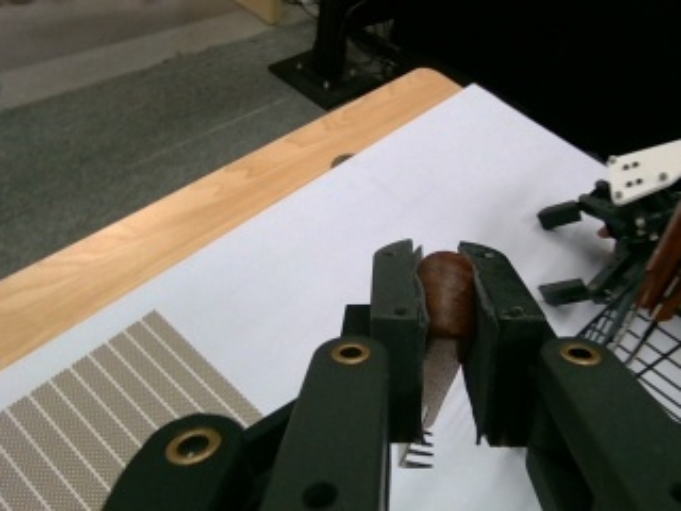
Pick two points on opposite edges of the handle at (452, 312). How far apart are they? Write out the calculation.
Physical size ≈ 2.3 cm
Endpoints: (442, 251), (460, 358)
Size in the image = √((460 − 442)² + (358 − 251)²) = 109 px
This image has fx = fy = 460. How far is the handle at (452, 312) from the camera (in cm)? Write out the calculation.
Distance from the camera = focal length × physical size ÷ size in the image = 460 × 2.3 ÷ 109 = 9.7 cm
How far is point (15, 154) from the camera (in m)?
1.23
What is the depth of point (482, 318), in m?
0.09
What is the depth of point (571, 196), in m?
0.52
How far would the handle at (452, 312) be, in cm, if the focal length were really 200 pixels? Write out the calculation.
Distance from the camera = focal length × physical size ÷ size in the image = 200 × 2.3 ÷ 109 = 4.2 cm
